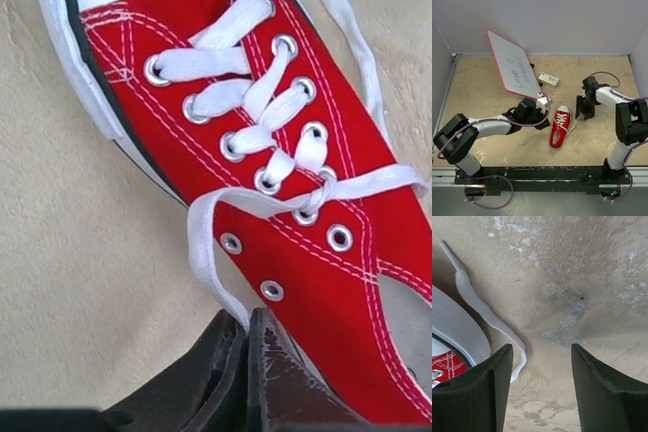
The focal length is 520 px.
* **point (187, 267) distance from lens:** 0.203 m
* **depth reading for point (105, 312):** 0.192 m
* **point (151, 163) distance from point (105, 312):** 0.058 m
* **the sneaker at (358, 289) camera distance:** 0.164 m
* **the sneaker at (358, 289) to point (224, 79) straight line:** 0.082 m
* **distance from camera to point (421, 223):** 0.182 m
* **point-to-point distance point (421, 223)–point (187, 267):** 0.090 m
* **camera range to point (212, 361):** 0.099 m
